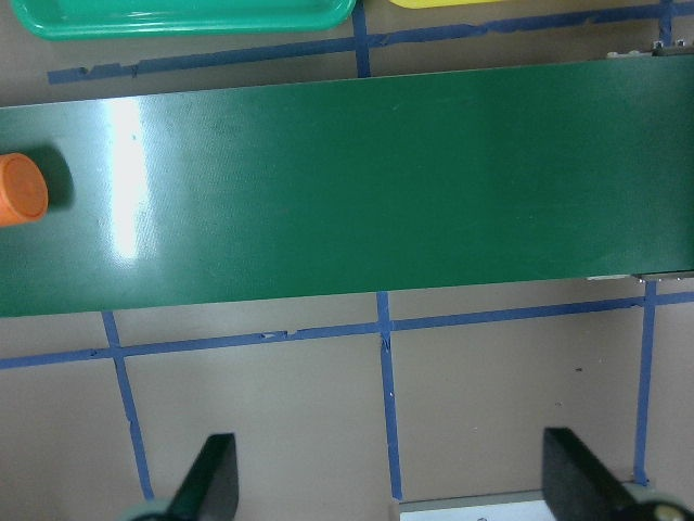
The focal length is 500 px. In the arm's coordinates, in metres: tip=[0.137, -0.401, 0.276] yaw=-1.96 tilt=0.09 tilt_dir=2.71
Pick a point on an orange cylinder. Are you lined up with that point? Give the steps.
Orange cylinder: pixel (23, 183)
Spot straight below the gripper: (367, 283)
Offset right in the image ~ -0.227 m
Offset up in the image ~ 0.077 m
Image right, in the arm's axes = (cos(yaw), sin(yaw)) = (cos(-1.96), sin(-1.96)) = (-0.379, -0.925)
Image up, in the arm's axes = (-sin(yaw), cos(yaw)) = (0.925, -0.379)
Move = offset right * image right + offset up * image up = -0.227 * (-0.379, -0.925) + 0.077 * (0.925, -0.379) = (0.157, 0.181) m
New position = tip + move = (0.137, -0.401) + (0.157, 0.181) = (0.294, -0.220) m
Distance to move = sqrt(0.157**2 + 0.181**2) = 0.240 m
Lined up (within 0.02 m)? 0.240 >= 0.02, so no
